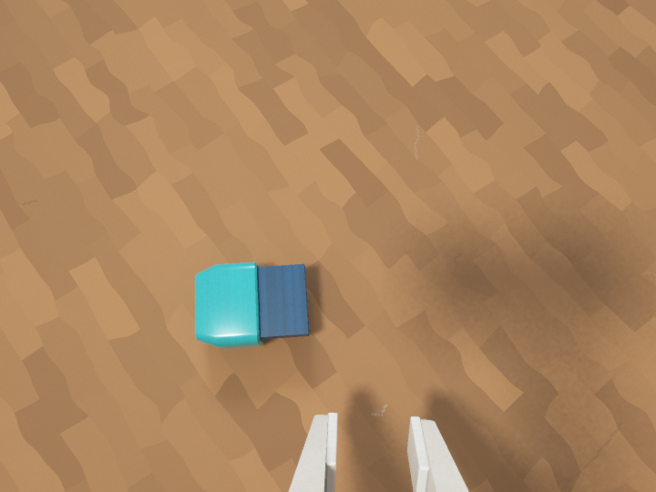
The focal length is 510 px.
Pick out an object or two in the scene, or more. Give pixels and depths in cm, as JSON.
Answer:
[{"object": "plug", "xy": [250, 304], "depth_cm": 14.9}]

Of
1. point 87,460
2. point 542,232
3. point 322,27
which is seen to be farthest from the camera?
point 322,27

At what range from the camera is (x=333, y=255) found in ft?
0.56

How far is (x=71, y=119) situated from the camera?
0.18 meters

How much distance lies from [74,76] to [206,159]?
0.06 m

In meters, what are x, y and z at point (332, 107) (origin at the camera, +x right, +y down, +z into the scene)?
(0.001, -0.050, 0.184)

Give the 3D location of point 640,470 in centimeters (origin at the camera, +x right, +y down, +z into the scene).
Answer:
(9.4, 6.8, 15.3)

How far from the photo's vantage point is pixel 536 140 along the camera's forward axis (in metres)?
0.18

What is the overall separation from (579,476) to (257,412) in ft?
0.33

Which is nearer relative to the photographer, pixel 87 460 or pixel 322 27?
pixel 87 460

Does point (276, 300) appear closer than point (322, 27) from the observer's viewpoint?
Yes

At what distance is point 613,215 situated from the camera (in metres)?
0.17

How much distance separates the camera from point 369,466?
15.2 cm

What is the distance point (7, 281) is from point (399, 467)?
137 millimetres

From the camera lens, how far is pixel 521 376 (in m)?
0.16

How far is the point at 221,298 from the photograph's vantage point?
0.15 meters

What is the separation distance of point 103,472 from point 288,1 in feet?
0.58

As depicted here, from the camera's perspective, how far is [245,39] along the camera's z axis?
191 mm
